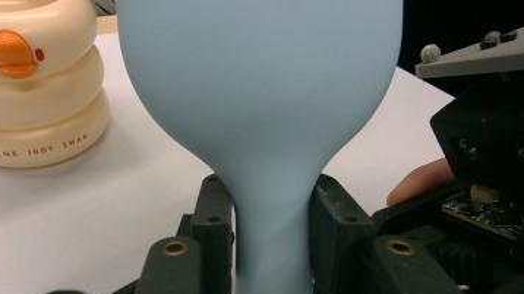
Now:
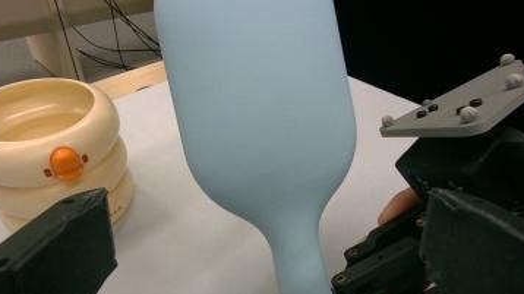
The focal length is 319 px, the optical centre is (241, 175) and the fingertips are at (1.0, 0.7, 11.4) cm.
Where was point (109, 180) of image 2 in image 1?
[74, 98]
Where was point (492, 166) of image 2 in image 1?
out of view
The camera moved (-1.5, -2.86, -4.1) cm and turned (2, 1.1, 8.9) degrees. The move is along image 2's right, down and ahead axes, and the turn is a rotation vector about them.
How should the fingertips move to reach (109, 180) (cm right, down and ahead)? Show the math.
Match in image 1: (74, 98)
Lens distortion: small
Without the rotation = (74, 98) rotated by (-2, -1.1, -8.9) degrees = (58, 136)
Parallax in x = 58 - 109 = -51 px
Pixels from centre = 58 - 241 = -183 px
Depth = (focal length * move right - pixels from centre * move ahead) / parallax = (319 * (-1.5) - (-183) * (-4.1)) / (-51) = (-478.5 - 750.3) / (-51) = -1228.8 / (-51) = 24.1 cm
Right of the camera = (x - centre x) * depth / focal length = (109 - 241) * 24.1 / 319 = -10.0 cm
Down from the camera = (y - centre y) * depth / focal length = (180 - 175) * 24.1 / 319 = 0.4 cm
From the fingertips = (right, down, depth) - fingertips = (-10.0, 0.4, 24.1) - (1.0, 0.7, 11.4) = (-11.0, -0.3, 12.7) cm
Would closing now pinch that exact spot? no
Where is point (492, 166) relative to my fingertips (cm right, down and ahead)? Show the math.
Match in image 1: out of view, so can't triangulate
Depth: about 12.6 cm
Right of the camera = (x - centre x) * depth / focal length = (492 - 241) * 12.6 / 319 = 9.9 cm
Down from the camera = (y - centre y) * depth / focal length = (166 - 175) * 12.6 / 319 = -0.4 cm
From the fingertips = (right, down, depth) - fingertips = (9.9, -0.4, 12.6) - (1.0, 0.7, 11.4) = (8.9, -1.1, 1.2) cm
Would closing now pinch that exact spot? no
